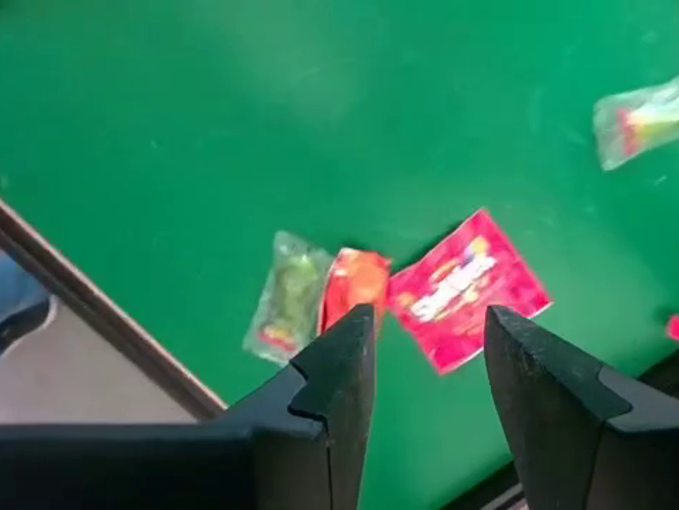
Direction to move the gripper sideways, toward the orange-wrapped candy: left.
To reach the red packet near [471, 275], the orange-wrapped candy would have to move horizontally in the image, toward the right.
